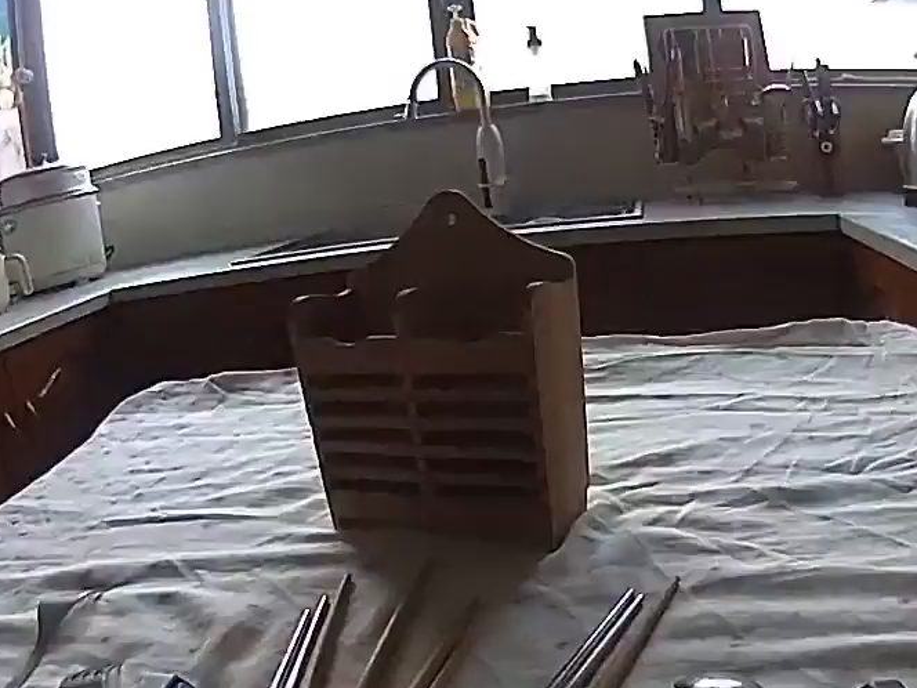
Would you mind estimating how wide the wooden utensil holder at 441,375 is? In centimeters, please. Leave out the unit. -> 15.7
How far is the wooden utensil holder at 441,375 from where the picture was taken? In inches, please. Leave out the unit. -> 17.3
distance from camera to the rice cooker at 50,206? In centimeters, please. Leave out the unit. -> 177.1
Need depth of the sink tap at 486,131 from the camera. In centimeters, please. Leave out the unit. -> 181.1
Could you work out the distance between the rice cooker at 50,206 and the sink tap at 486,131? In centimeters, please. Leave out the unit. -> 106.3
